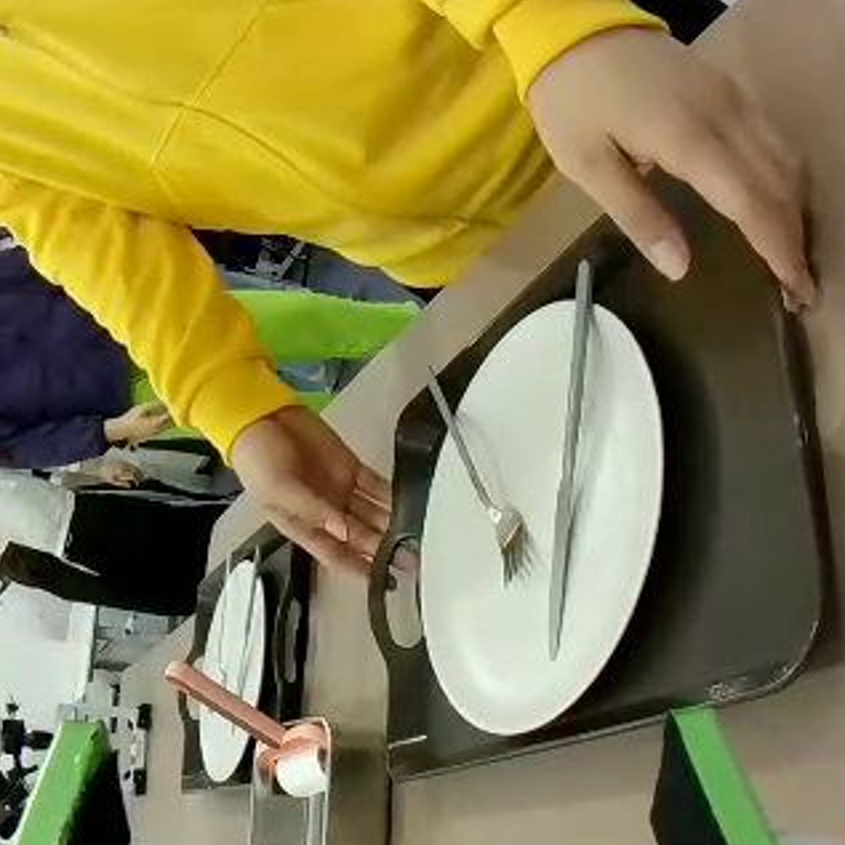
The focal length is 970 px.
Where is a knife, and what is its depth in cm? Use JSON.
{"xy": [585, 275], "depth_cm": 55.5}
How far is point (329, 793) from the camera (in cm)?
66.7
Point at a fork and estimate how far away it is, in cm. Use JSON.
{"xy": [507, 523], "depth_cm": 60.2}
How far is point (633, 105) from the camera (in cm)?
38.9
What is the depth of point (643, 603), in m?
0.48
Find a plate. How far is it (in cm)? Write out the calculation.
Location: (486, 627)
Edge pixels: (509, 733), (574, 308)
Span in pixels = √((574 - 509)² + (733 - 308)²) = 430 px
Physical span ≈ 25.5 cm
Distance = focal length × physical span / span in pixels = 970 × 25.5 / 430 = 57.5 cm
